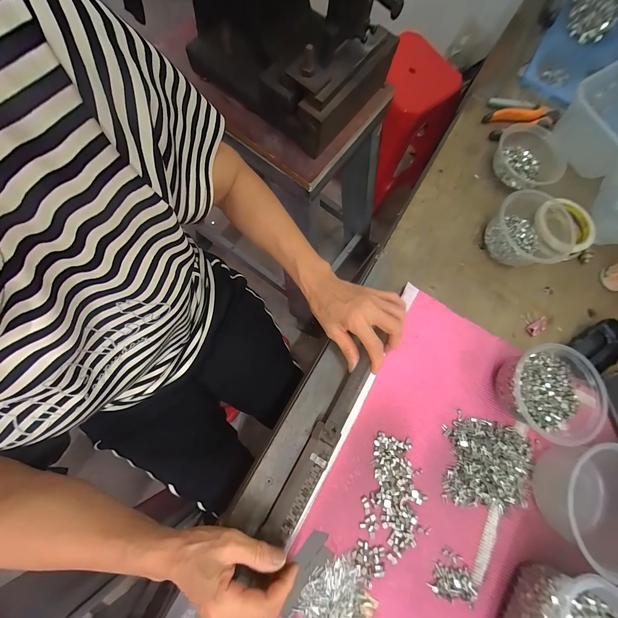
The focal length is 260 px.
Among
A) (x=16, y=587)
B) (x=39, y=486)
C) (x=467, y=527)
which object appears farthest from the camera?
(x=16, y=587)

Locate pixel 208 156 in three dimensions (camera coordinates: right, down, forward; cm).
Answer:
(-10.5, -15.9, 27.5)

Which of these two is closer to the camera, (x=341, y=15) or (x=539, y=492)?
(x=539, y=492)

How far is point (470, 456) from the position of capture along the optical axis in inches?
13.51

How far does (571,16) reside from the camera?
0.557 meters

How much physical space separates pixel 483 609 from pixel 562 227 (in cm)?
56.7

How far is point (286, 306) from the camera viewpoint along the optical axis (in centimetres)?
107.0

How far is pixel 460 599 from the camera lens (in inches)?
12.11

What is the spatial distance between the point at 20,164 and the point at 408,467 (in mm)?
443

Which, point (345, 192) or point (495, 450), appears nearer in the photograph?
point (495, 450)

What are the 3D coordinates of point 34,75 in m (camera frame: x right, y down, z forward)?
(-0.139, -0.118, 0.134)

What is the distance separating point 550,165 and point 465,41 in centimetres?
105.7

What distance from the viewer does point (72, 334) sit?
8.32 inches

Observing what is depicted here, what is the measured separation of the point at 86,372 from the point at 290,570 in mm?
282

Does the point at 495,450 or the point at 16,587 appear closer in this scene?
the point at 495,450

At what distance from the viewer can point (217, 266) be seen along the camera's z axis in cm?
50.4

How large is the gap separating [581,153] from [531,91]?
15.6 cm

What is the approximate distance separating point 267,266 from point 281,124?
510mm

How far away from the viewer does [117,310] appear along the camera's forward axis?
0.782 feet

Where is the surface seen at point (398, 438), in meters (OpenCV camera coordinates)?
(0.116, 0.168, 0.345)

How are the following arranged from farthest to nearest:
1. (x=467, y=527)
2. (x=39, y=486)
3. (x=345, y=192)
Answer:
(x=345, y=192), (x=467, y=527), (x=39, y=486)

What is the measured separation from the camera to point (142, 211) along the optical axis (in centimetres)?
20.6

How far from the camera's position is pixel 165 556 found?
0.867 ft
